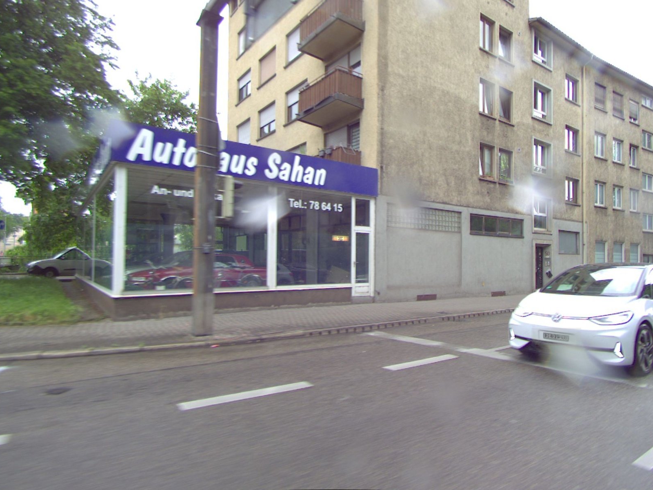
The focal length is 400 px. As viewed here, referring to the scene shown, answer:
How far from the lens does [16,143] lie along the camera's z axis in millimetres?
13108

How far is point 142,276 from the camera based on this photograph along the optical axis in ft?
35.1

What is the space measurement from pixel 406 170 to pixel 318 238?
4634 millimetres

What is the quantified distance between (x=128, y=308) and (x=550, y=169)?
818 inches

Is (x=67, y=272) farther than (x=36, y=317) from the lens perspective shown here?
Yes

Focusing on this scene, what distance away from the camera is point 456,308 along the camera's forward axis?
41.3 ft

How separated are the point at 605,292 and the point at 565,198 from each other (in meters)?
19.4

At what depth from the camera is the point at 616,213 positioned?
25.3 meters

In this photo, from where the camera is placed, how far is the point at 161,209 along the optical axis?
18245 mm

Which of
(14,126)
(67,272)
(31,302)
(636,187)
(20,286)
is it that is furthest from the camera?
(636,187)

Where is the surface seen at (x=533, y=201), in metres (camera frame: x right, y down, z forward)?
(11.39, -2.28, 21.81)

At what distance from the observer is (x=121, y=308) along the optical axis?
9.39m

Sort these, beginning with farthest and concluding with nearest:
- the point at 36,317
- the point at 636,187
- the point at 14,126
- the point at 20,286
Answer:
the point at 636,187, the point at 20,286, the point at 14,126, the point at 36,317

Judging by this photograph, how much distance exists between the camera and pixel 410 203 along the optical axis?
590 inches

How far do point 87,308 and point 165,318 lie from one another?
10.6 ft

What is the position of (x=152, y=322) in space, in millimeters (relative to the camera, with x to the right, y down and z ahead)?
(-4010, 1717, 9365)

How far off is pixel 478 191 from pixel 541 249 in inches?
248

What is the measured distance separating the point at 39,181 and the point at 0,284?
8998 mm

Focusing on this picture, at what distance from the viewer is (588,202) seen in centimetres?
2351

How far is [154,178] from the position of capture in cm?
1108

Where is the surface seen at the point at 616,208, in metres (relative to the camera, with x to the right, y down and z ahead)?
(18.58, -2.24, 25.23)

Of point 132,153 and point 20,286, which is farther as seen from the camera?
point 20,286

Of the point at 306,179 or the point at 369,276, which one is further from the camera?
the point at 369,276
